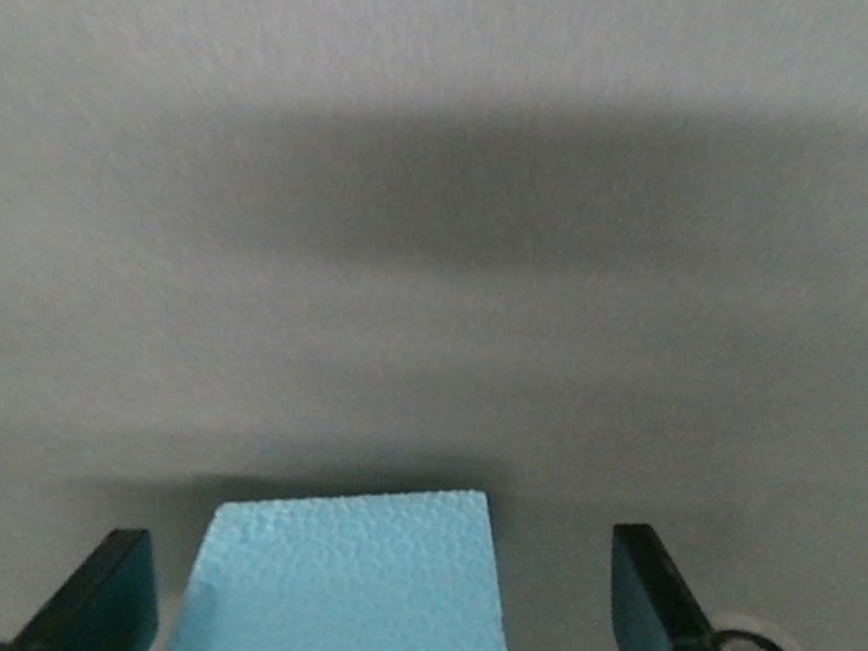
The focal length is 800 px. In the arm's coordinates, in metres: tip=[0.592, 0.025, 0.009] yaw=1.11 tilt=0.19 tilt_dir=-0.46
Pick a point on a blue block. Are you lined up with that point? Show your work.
Blue block: pixel (336, 606)
Going straight down, the gripper lands at: (389, 541)
Gap right in the image: about -0.007 m
Gap up in the image: about 0.012 m (as if seen from straight overhead; perspective puts the point's pixel below the landing spot)
Image right, in the arm's axes = (cos(yaw), sin(yaw)) = (cos(1.11), sin(1.11)) = (0.445, 0.896)
Image up, in the arm's axes = (-sin(yaw), cos(yaw)) = (-0.896, 0.445)
Move = gap right * image right + gap up * image up = -0.007 * (0.445, 0.896) + 0.012 * (-0.896, 0.445) = (-0.014, -0.001) m
New position = tip + move = (0.592, 0.025) + (-0.014, -0.001) = (0.578, 0.024) m
Length of the move = sqrt((-0.014)^2 + (-0.001)^2) = 0.014 m
Lined up (within 0.02 m)? 0.014 < 0.02, so yes
